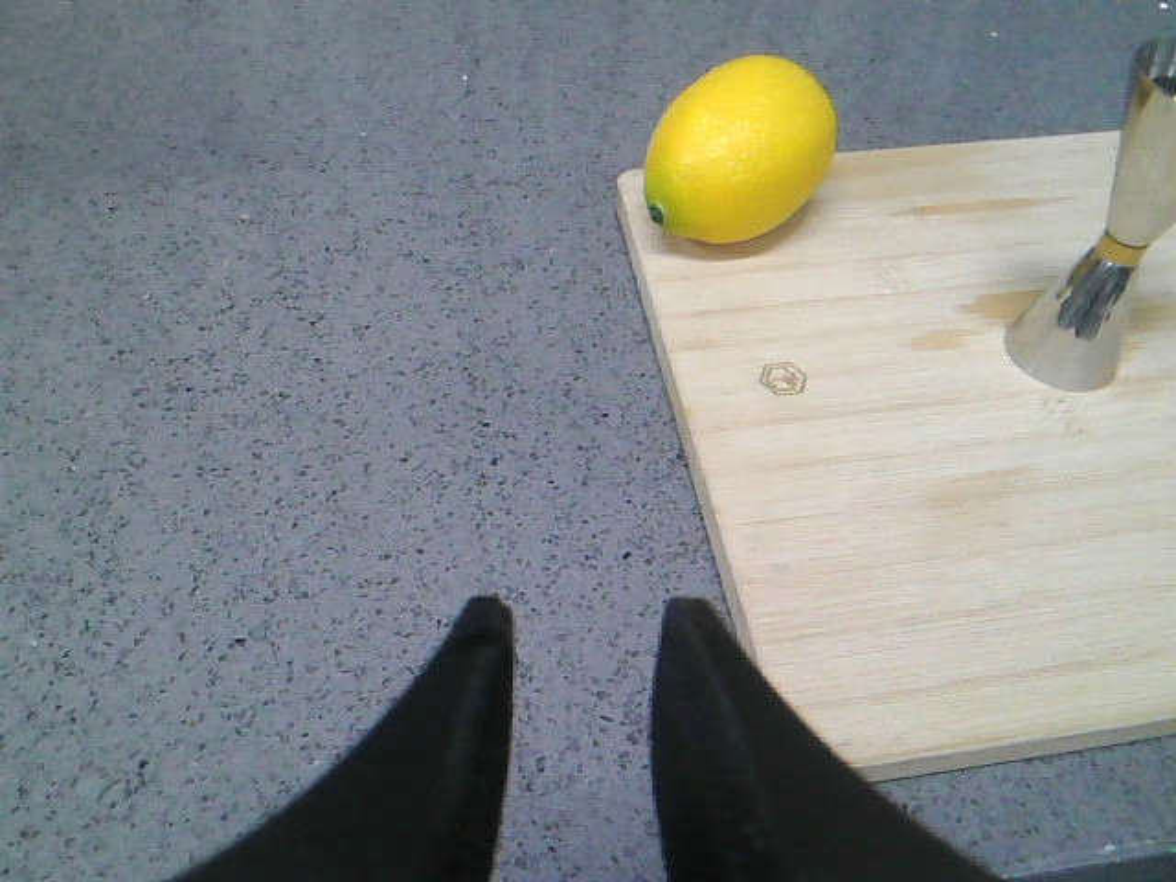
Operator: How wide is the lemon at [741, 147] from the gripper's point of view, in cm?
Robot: 8.4
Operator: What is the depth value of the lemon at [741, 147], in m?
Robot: 0.344
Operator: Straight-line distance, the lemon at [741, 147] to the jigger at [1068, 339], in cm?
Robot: 13.7
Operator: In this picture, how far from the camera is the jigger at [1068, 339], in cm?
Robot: 32.9
